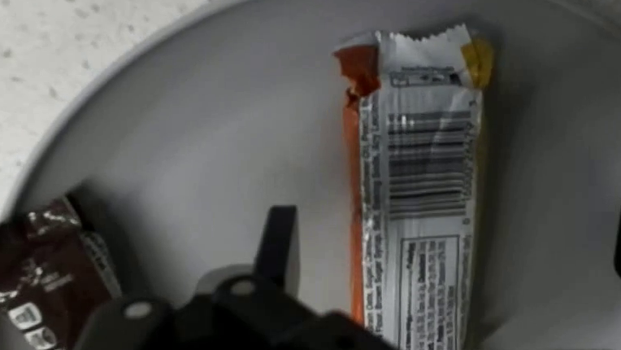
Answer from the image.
> Can you tell me which is farther away, pixel (232, 55) or pixel (332, 250)? Answer in a sentence.
Between pixel (232, 55) and pixel (332, 250), the object deeper in the scene is pixel (332, 250).
> Can you tell me which is farther away, pixel (144, 69) or pixel (338, 268)? Answer in a sentence.
Between pixel (144, 69) and pixel (338, 268), the object deeper in the scene is pixel (338, 268).
> Give me the depth of the orange-wrapped snack bar seen at (418, 198). (Unit: m) Answer in a sentence.
In this image, the depth of the orange-wrapped snack bar seen at (418, 198) is roughly 0.183 m.
> I want to know how far pixel (616, 95) is from the camera. (Unit: m) Tell me briefly.
Measured from the camera, pixel (616, 95) is 0.187 m away.
> Is pixel (358, 285) less than 0.4 m away from where the picture was taken?
Yes.
